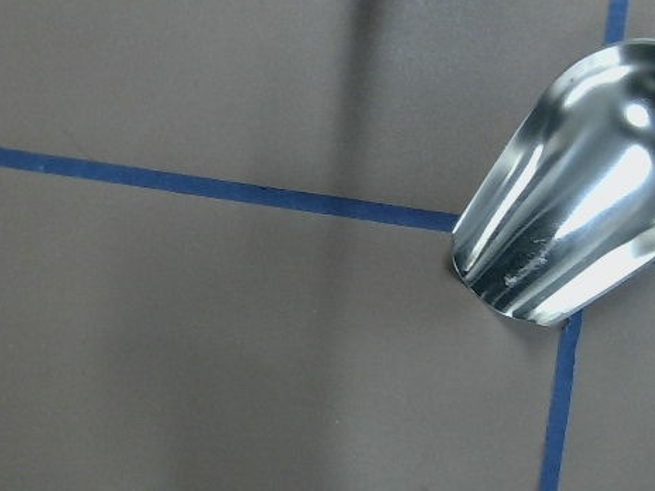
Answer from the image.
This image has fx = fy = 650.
[request] Distance between the spot at pixel (x=537, y=69) and the spot at pixel (x=321, y=65) please
Give it in millimetres. A rough figure will do. Just the number.
[reply] 116
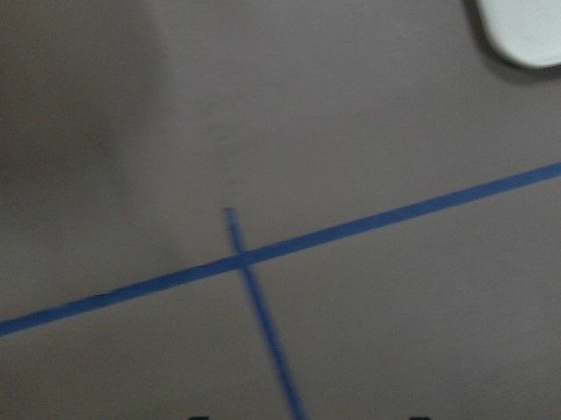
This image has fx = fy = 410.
[request] Distance between the spot at pixel (x=145, y=108) and the spot at pixel (x=310, y=34) please
Give it in millimetres. A rough figure will do. Just the number.
[reply] 146
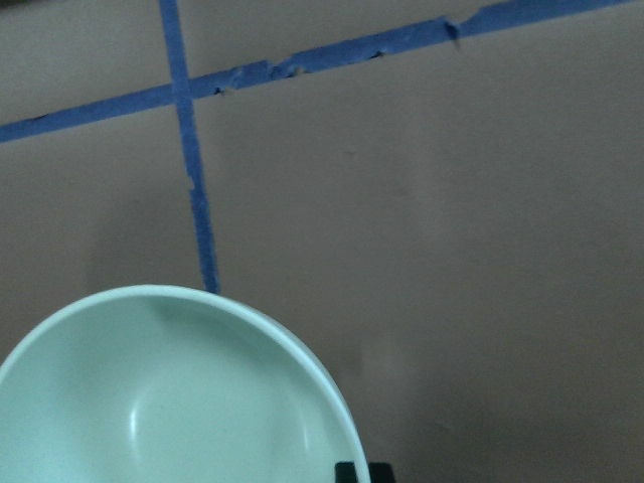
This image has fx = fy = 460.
[request] Distance between the spot at pixel (x=140, y=201) and the spot at pixel (x=166, y=141) please
Give it in millimetres. A rough figure will do. Just the number.
[reply] 37
